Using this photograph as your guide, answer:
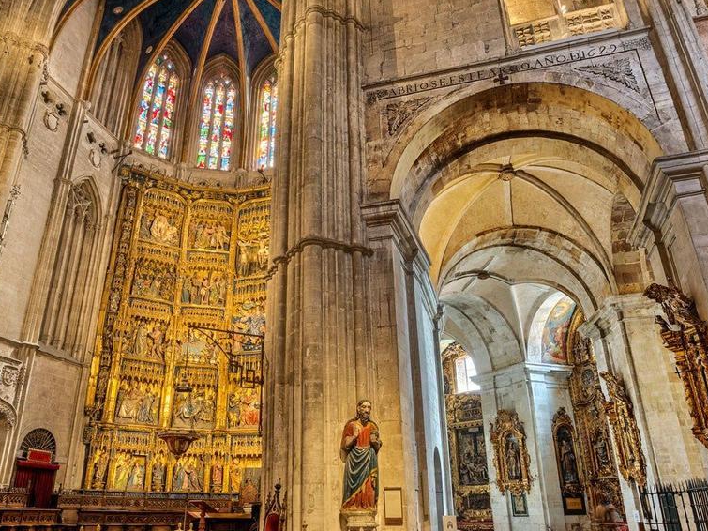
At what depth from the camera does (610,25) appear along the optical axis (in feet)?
32.7

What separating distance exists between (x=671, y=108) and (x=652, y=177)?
1.22 meters

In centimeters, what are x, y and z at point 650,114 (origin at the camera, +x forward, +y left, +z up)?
(880, -458, 235)

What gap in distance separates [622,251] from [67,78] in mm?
16639

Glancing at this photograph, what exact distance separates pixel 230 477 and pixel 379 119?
1051 cm

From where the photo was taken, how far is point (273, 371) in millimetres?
8380

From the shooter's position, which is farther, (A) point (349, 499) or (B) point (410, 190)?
(B) point (410, 190)

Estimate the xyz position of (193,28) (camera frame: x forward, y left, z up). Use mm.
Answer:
(20667, 6180, 9080)

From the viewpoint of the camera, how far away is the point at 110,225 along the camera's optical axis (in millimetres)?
16729

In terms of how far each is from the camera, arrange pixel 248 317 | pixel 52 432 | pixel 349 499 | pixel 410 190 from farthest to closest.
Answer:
pixel 248 317 > pixel 52 432 > pixel 410 190 > pixel 349 499

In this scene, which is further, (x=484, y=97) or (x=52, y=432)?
(x=52, y=432)

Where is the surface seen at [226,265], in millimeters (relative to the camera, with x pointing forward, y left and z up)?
(17638, 4174, 24)

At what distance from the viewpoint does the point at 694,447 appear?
40.6ft

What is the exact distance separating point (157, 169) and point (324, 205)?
37.9ft

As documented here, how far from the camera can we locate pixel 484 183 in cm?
1449

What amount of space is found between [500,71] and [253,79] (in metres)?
13.8

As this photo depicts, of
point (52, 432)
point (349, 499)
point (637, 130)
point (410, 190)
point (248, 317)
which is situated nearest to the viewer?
point (349, 499)

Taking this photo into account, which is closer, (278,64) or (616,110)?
(616,110)

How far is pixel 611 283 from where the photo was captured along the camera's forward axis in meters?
14.3

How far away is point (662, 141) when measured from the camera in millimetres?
8521

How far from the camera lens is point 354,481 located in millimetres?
6796

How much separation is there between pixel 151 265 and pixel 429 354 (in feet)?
30.6

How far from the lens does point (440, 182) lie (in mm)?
11807
